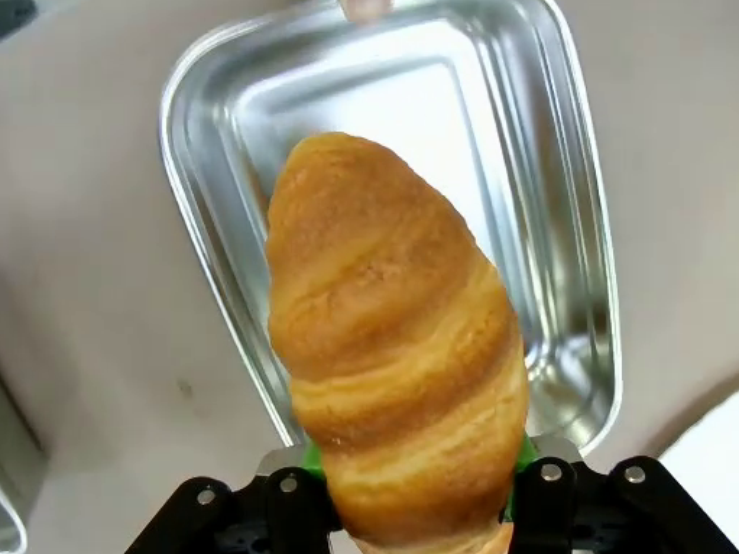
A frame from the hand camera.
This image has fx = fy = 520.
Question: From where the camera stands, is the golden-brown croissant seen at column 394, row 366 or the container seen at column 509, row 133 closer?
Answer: golden-brown croissant

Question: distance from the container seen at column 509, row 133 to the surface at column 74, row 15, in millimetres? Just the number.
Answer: 182

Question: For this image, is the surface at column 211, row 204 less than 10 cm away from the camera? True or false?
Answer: false

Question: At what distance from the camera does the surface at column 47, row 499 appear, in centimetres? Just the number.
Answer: 24.4

